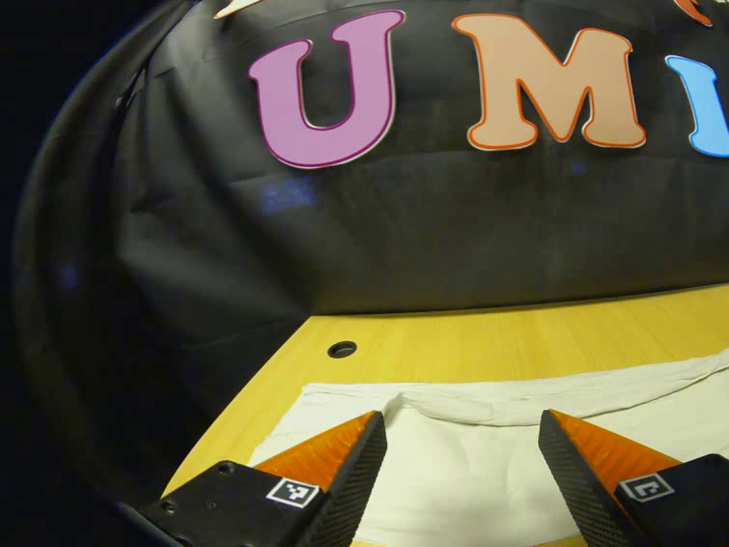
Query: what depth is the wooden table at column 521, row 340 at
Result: 43.9 centimeters
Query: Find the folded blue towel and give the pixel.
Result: Not in this picture
